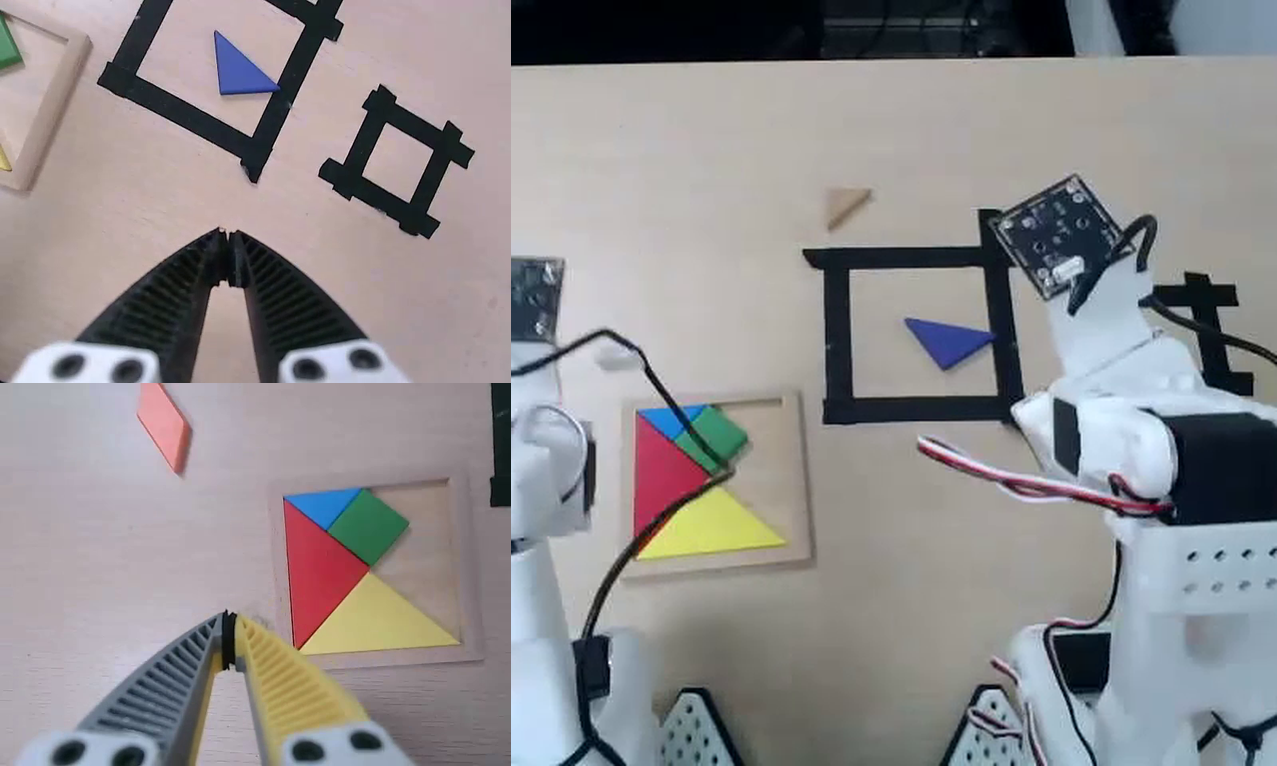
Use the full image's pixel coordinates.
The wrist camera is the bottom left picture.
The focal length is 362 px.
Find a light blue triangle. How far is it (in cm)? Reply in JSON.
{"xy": [323, 506], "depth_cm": 23.3}
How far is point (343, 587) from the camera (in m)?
0.229
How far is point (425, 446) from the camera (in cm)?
22.9
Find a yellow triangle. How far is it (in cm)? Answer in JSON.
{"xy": [375, 619], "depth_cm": 22.5}
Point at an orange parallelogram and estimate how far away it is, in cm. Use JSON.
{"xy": [163, 424], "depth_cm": 24.8}
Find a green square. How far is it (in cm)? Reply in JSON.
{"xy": [368, 525], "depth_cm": 22.7}
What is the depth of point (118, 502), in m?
0.253
